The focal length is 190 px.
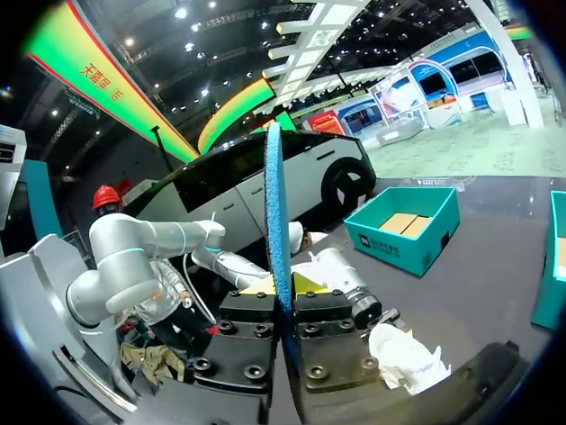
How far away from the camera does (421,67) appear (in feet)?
12.64

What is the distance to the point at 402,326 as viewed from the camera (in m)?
0.30

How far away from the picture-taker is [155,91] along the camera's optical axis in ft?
14.30

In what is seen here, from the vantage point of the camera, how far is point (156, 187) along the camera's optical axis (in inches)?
94.98

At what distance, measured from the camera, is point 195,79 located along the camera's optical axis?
4.89 m

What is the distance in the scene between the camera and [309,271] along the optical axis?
504 mm

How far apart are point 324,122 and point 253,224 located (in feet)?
19.25

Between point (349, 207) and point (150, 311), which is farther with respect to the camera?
point (349, 207)

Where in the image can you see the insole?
(274,204)

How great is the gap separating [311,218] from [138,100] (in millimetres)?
6153

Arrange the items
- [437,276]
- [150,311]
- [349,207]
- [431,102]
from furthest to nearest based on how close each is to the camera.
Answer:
[431,102] > [349,207] > [150,311] > [437,276]

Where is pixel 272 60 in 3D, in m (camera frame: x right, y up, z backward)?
(-0.438, 5.736, -5.563)

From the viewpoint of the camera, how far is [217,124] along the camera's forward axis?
6.18 meters

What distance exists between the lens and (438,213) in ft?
1.36

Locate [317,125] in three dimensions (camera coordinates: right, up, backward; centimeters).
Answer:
(131.2, 333.8, -673.8)

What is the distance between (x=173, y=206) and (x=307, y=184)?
1.98m

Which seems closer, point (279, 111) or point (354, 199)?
point (354, 199)

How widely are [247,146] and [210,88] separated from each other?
16.674 feet
